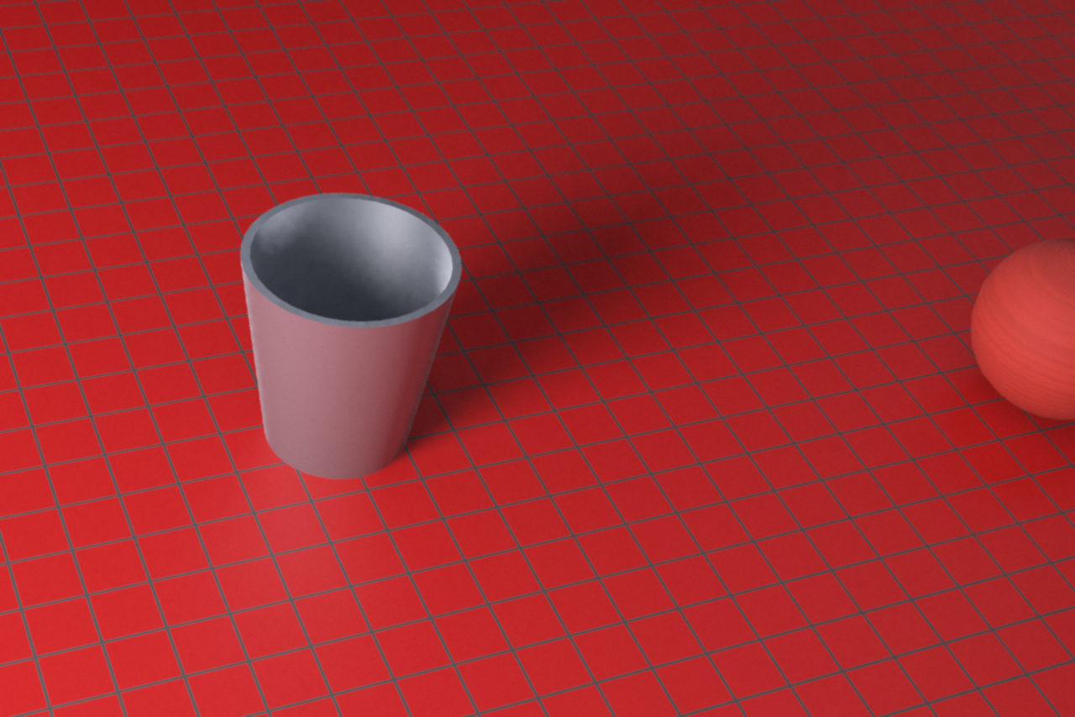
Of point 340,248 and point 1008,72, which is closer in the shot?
point 340,248

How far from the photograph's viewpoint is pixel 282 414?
1.922ft

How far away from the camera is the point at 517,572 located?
581 mm

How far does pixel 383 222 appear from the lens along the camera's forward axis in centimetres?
60.0

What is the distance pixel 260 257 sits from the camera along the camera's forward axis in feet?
1.910

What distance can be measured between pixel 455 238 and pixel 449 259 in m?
0.135

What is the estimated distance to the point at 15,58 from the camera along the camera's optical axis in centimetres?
77.0

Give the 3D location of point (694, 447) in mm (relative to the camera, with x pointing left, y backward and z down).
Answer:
(-56, -639, 32)

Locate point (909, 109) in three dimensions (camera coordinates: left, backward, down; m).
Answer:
(-0.177, -0.844, -0.118)

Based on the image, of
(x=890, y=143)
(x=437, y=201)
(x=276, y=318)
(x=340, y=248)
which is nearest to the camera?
(x=276, y=318)

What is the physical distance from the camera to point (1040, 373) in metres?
0.645

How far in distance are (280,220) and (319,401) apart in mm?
63

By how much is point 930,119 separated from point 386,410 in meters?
0.372

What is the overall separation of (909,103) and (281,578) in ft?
1.409

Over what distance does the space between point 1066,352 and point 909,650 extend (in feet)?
0.438

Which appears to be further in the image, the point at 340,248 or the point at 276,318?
the point at 340,248

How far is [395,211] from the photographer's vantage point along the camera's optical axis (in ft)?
1.958

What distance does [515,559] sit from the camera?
0.585 metres

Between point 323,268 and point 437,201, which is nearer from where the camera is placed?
point 323,268

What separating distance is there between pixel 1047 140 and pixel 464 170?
0.287 m

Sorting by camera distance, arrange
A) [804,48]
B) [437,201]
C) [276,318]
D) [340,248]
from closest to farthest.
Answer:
[276,318], [340,248], [437,201], [804,48]

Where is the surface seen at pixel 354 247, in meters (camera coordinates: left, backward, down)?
(0.062, -0.607, -0.038)

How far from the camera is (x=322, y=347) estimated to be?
0.553 meters
